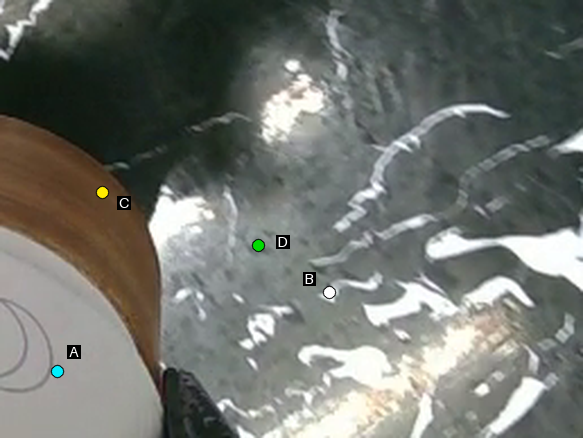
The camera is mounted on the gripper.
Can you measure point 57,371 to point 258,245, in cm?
9.9 cm
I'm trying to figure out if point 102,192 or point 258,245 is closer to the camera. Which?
point 102,192
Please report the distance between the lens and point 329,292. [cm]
19.9 cm
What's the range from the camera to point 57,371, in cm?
9.6 cm
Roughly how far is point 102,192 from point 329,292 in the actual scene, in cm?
7.6 cm
